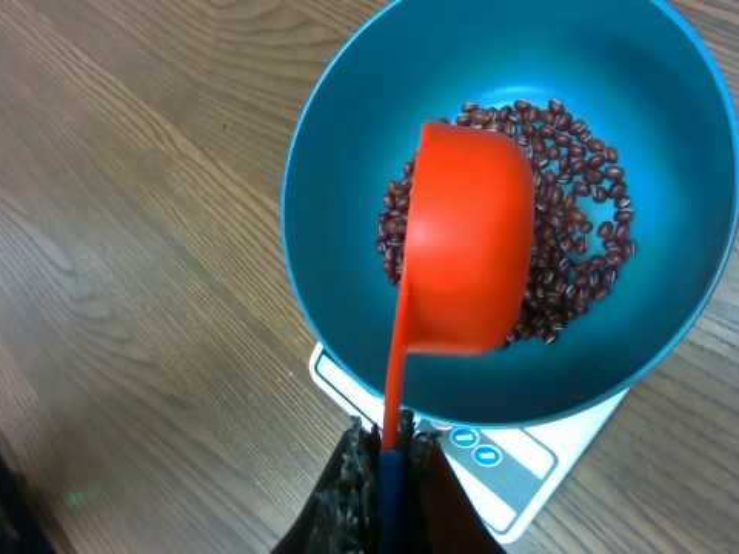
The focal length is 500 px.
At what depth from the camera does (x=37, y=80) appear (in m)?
0.515

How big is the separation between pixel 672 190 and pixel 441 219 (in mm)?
120

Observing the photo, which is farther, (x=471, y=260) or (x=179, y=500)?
(x=179, y=500)

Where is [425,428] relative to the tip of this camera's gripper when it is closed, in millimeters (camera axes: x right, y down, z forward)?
(25, 48, 176)

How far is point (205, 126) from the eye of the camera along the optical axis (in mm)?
393

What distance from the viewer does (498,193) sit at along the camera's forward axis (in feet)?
0.384

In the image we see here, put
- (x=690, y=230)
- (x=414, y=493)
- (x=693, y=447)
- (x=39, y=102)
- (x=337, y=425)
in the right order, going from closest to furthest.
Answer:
(x=414, y=493) → (x=690, y=230) → (x=693, y=447) → (x=337, y=425) → (x=39, y=102)

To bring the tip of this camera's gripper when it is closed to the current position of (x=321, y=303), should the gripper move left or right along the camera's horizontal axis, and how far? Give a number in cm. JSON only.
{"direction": "left", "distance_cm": 2.7}

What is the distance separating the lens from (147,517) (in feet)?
1.311

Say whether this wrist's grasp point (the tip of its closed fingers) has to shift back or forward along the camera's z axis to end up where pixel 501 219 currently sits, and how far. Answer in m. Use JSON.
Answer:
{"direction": "forward", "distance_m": 0.021}

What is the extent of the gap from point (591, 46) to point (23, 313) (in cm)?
53.7

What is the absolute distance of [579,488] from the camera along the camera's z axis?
0.245m

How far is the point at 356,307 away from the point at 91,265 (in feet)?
1.079

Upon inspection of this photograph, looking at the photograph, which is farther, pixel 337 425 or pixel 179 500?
pixel 179 500

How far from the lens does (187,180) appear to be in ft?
1.309

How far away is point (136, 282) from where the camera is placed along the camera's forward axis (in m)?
0.422

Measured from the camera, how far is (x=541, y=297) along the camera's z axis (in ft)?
0.705

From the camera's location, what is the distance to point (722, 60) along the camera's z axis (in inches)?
8.81

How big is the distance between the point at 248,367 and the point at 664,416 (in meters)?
0.259

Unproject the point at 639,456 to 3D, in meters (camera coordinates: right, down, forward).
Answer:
(0.131, 0.087, 0.232)

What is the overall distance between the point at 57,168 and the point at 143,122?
4.84 inches

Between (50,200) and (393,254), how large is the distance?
403mm

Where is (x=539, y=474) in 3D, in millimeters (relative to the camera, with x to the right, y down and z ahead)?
(82, 95, 235)

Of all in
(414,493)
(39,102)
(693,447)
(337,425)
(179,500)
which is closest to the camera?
(414,493)

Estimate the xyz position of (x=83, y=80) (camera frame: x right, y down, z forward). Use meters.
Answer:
(-0.262, -0.181, 0.475)

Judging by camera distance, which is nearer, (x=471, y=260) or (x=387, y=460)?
(x=387, y=460)

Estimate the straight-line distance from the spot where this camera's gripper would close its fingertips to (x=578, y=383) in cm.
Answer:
10.4
